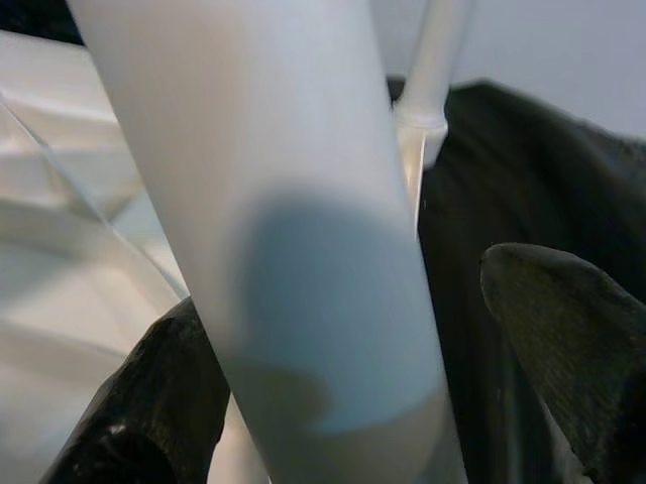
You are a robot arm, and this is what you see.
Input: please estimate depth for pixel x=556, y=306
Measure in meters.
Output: Around 0.074 m
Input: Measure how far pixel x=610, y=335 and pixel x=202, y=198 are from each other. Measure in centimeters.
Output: Around 6.6 cm
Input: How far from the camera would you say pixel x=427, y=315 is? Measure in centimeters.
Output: Around 7.5 cm
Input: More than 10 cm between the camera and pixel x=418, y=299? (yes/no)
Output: No
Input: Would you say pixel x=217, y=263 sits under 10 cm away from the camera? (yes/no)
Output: Yes
